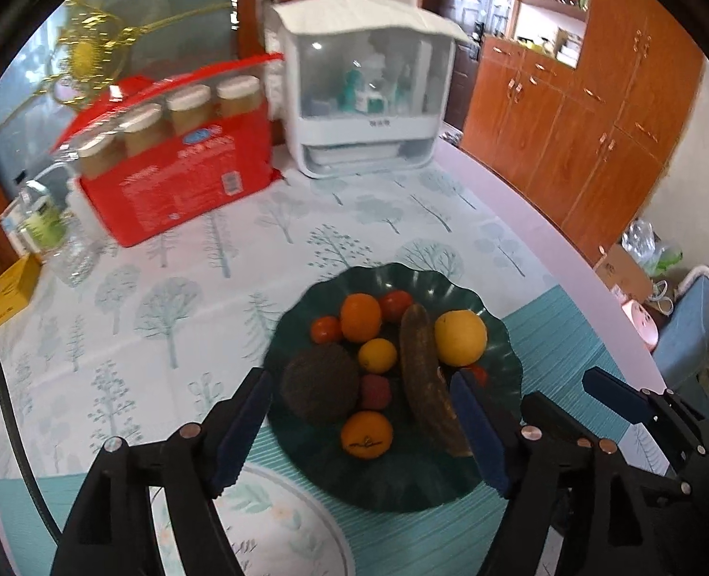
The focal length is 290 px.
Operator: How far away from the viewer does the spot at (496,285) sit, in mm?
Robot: 339 mm
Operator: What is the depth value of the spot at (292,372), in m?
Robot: 0.206 m
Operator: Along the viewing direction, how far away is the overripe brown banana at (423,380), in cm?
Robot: 22.3 cm
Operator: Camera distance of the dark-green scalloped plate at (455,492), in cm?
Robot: 17.8 cm
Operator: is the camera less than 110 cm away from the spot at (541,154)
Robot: no
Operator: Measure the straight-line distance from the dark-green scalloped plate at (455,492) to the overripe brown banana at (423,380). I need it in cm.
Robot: 9.9 cm
